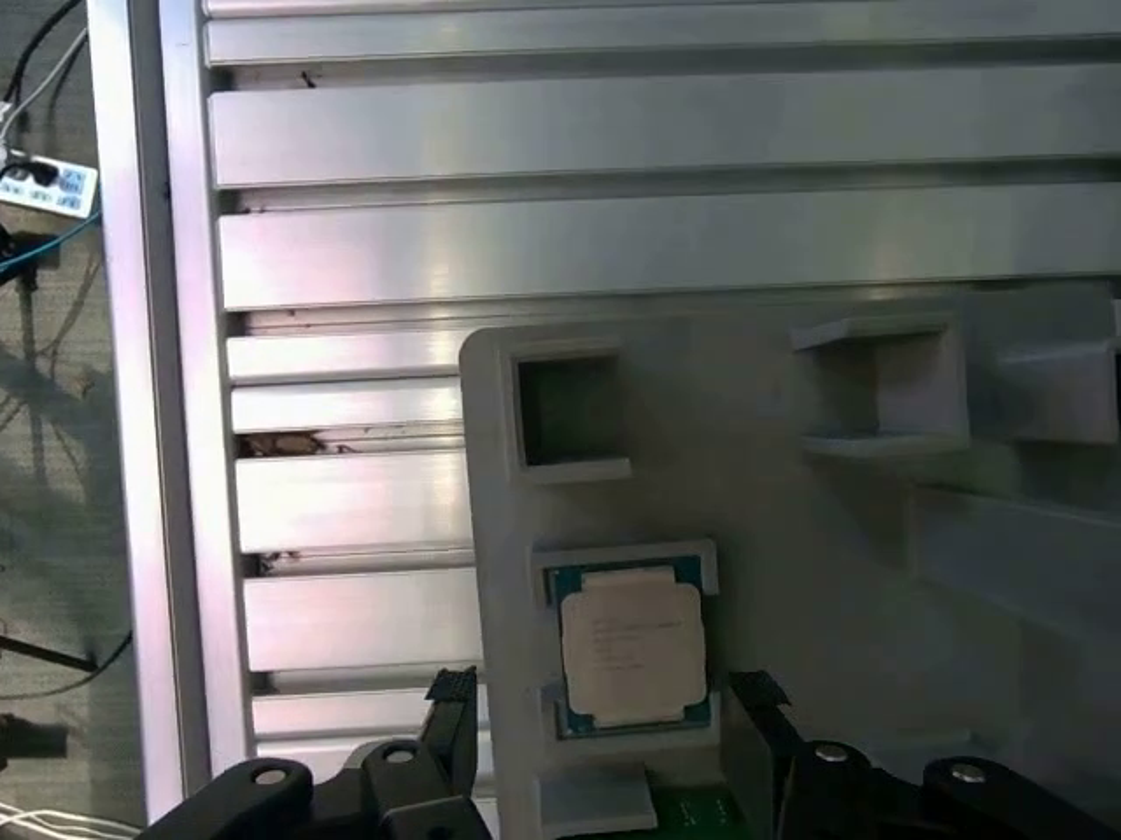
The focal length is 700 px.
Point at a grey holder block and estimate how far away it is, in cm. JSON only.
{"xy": [888, 368], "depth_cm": 21.6}
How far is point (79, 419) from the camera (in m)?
1.043
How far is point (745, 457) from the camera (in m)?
0.225
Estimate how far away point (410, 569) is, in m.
0.230
